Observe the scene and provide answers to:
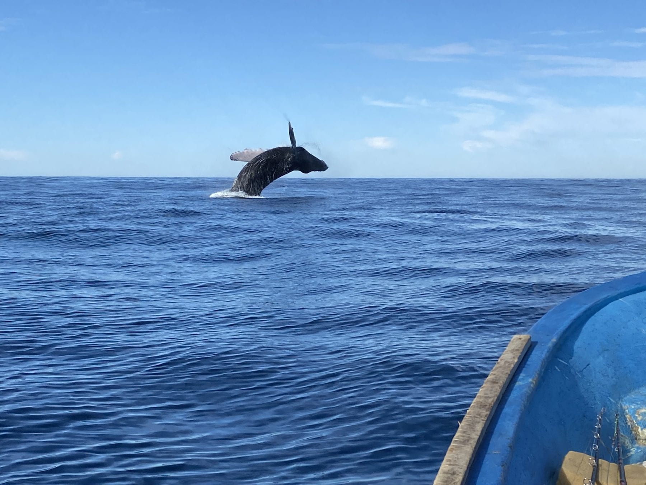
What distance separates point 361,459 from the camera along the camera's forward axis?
6.54 m

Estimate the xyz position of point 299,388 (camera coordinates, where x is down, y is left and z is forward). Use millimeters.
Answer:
(2043, 333, 8555)

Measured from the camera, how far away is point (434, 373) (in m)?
9.05

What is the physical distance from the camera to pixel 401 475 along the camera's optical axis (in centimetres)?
619

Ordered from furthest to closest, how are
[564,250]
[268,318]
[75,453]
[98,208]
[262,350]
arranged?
1. [98,208]
2. [564,250]
3. [268,318]
4. [262,350]
5. [75,453]

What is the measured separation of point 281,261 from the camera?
20.7m

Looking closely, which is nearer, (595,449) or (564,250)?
(595,449)

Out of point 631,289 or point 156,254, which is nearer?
point 631,289

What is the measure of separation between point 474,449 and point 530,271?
1482cm

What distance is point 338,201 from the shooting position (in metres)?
54.3

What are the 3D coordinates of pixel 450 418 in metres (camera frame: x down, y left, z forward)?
(2.17, -1.56, 7.53)

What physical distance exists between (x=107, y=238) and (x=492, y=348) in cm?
2003

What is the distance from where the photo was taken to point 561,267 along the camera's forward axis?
1825 cm

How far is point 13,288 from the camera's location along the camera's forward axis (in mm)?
15305

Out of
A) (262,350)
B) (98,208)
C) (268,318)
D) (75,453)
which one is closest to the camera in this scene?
(75,453)

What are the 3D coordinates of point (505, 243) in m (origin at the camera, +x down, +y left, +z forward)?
(0.04, -7.18, 24.03)

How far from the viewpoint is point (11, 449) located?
22.3 feet

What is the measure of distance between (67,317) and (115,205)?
34.2 meters

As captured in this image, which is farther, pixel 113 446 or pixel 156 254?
pixel 156 254

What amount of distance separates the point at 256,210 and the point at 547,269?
24655 mm

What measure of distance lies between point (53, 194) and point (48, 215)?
26.1m

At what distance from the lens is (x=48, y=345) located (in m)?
10.6

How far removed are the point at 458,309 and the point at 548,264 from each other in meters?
7.12
